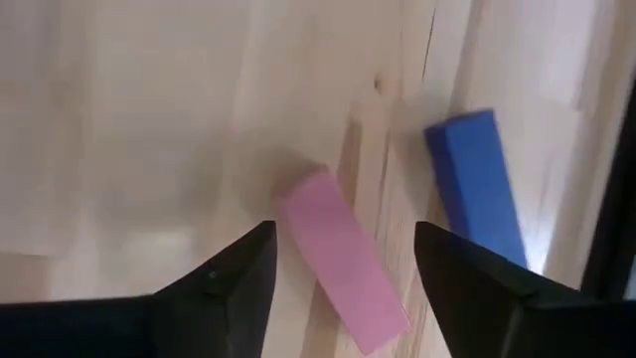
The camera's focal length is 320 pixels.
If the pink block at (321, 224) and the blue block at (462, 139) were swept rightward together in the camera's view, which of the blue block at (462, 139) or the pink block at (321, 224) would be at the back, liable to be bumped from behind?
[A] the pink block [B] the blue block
[A]

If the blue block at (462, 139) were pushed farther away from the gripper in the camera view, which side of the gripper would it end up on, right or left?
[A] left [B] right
[B]

